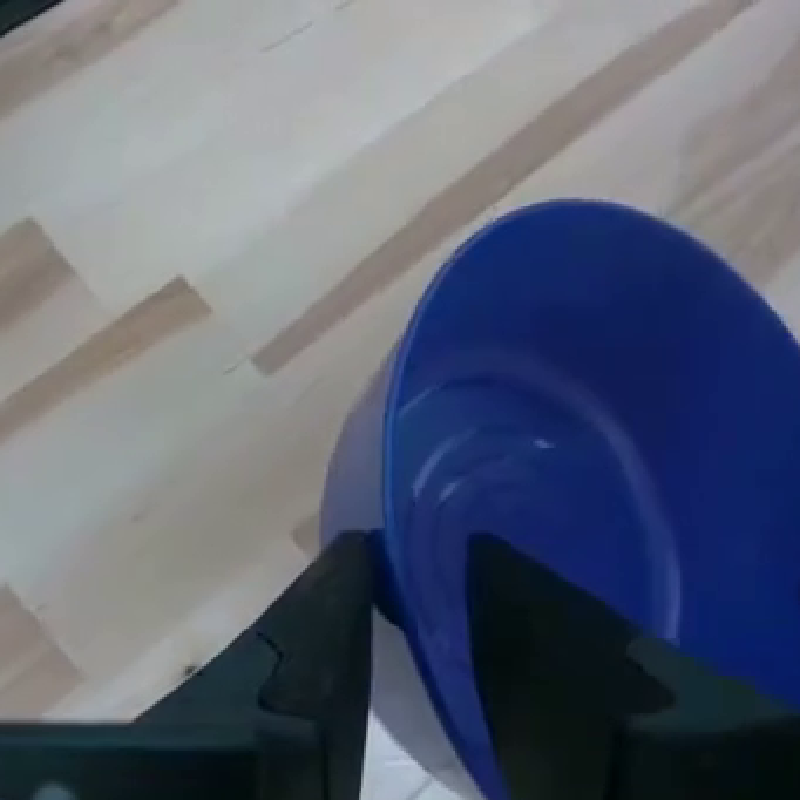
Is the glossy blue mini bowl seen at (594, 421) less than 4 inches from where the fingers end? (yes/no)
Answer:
Yes
